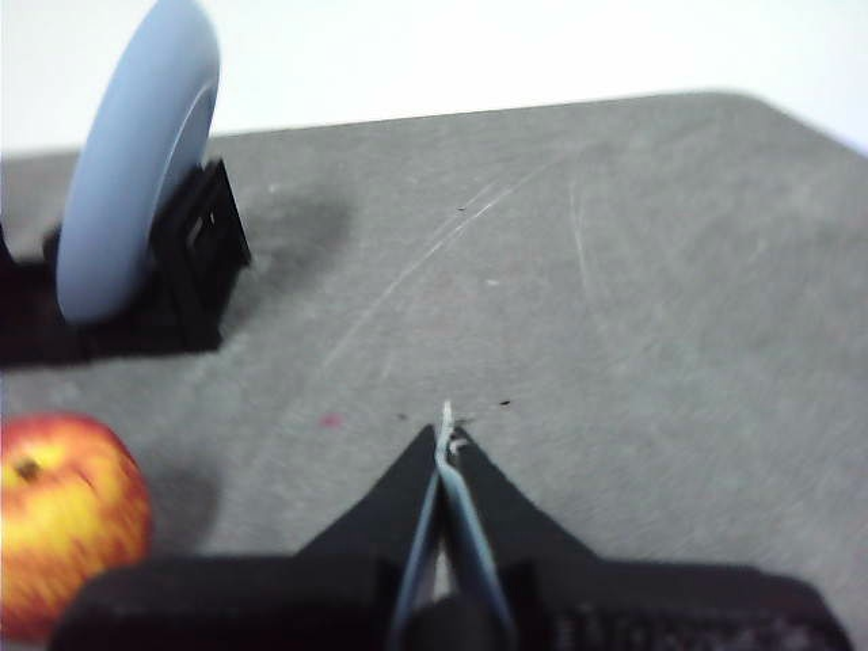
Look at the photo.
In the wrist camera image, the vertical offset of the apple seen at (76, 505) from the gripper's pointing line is 6 cm down.
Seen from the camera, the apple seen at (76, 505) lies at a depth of 21 cm.
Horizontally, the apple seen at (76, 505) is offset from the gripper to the left.
